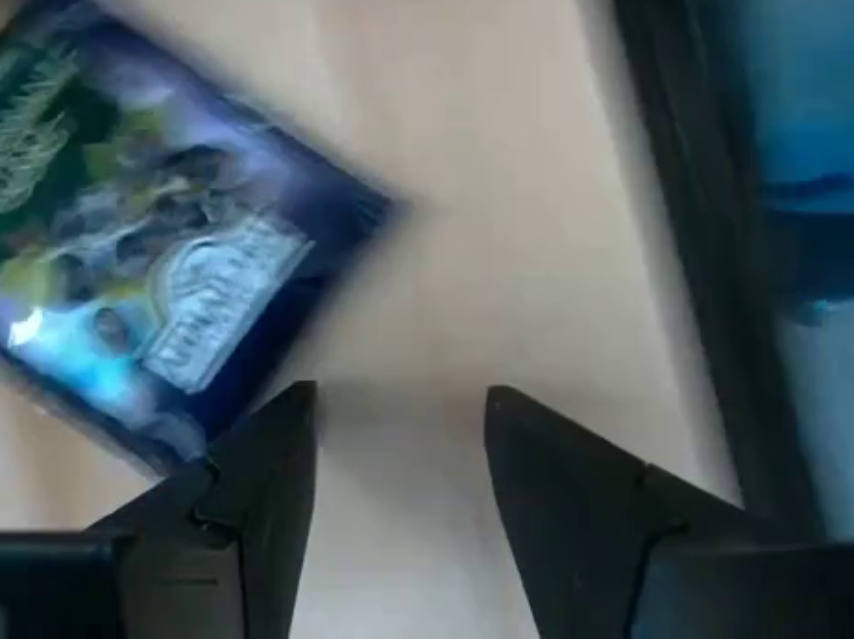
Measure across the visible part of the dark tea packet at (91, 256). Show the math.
Real size: about 5.9 cm
Edges: (11, 367), (218, 83)
Size in pixels = sqrt((218 - 11)^2 + (367 - 83)^2) = 351 px
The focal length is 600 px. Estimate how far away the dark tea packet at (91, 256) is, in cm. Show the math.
Distance = focal length * real size / size in pixels = 600 * 5.9 / 351 = 10.1 cm
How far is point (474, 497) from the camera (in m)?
0.107
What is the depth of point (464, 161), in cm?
10.4
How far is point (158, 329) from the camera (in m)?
0.099
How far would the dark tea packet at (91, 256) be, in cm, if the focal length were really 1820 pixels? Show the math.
Distance = focal length * real size / size in pixels = 1820 * 5.9 / 351 = 30.6 cm
